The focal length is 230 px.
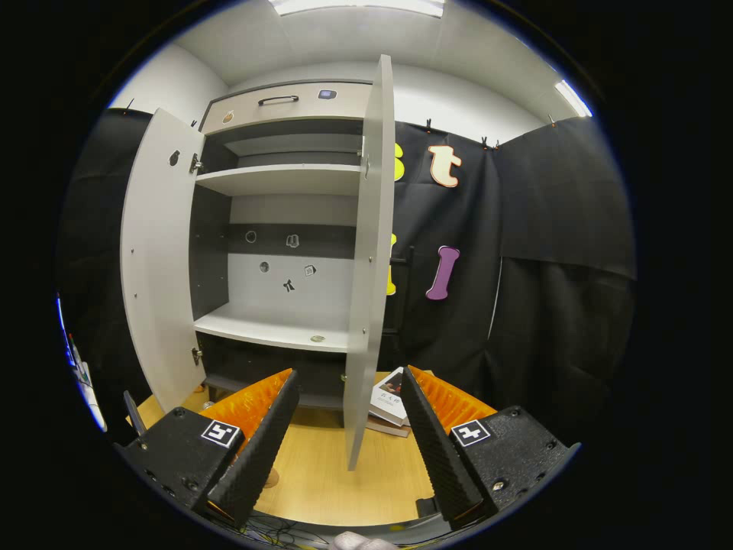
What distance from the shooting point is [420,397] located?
10.4 centimetres

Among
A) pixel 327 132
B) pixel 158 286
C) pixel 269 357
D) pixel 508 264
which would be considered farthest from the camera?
pixel 508 264

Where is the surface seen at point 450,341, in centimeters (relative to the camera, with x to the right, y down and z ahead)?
(47.3, 39.9, 116.4)

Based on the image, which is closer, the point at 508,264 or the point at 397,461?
the point at 397,461

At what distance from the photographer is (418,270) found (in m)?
1.078

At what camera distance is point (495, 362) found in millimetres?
1058

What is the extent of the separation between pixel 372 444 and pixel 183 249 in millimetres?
828

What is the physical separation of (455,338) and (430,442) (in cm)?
122.1

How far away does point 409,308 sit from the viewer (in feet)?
3.633

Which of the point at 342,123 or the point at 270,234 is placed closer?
the point at 342,123

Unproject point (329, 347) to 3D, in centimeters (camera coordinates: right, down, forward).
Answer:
(-9.1, 20.4, 55.0)

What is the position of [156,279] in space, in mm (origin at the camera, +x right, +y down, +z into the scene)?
(-489, -2, 362)

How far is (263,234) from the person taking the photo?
0.747 m

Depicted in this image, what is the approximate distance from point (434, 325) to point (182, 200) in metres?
1.220

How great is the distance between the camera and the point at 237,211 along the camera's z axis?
717 millimetres

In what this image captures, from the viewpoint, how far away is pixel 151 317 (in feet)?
1.112

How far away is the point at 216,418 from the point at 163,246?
54.6cm

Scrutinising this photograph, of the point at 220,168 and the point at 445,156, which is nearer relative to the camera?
the point at 220,168

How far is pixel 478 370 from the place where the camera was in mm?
1214

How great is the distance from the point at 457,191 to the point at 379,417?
1152 millimetres

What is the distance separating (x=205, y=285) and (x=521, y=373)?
1451 mm

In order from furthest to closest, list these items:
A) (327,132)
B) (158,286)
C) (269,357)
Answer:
1. (269,357)
2. (327,132)
3. (158,286)

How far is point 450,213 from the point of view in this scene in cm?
104.9
